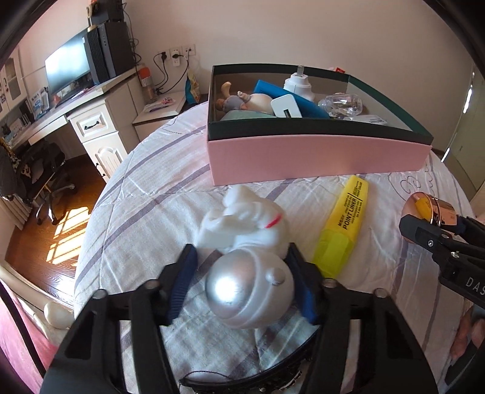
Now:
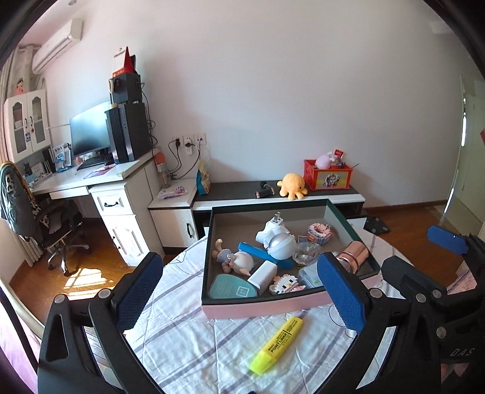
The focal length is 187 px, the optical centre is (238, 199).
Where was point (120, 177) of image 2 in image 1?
[101, 92]
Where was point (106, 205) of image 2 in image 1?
[86, 127]
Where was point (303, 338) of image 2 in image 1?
[375, 214]
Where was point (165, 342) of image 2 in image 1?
[140, 235]
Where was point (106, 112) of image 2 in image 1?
[84, 36]
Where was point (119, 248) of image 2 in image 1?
[103, 175]
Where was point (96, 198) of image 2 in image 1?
[76, 123]
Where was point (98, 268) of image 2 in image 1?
[85, 205]
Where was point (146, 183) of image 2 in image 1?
[130, 99]
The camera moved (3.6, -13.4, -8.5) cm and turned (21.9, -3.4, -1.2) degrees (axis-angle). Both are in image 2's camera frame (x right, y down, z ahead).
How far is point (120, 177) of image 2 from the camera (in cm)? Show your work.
In image 1: (101, 92)
Lens distortion: too large to triangulate
Depth by eye ≈ 84.9 cm
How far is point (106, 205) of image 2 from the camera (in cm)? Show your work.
In image 1: (86, 127)
Lens distortion: too large to triangulate
Depth by eye ≈ 91.6 cm
